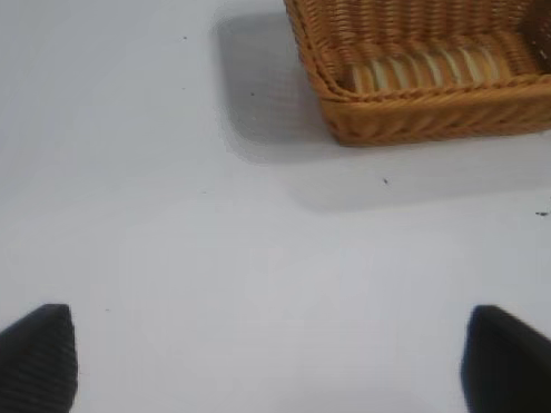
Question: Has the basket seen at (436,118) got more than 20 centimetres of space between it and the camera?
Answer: yes

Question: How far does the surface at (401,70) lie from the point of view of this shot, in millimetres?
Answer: 480 millimetres

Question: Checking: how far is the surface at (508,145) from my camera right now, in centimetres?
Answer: 44.8 centimetres

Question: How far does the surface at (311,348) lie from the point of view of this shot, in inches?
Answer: 13.6 inches

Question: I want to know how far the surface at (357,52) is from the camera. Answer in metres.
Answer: 0.498 metres

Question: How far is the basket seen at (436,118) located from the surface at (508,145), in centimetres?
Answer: 8.1 centimetres

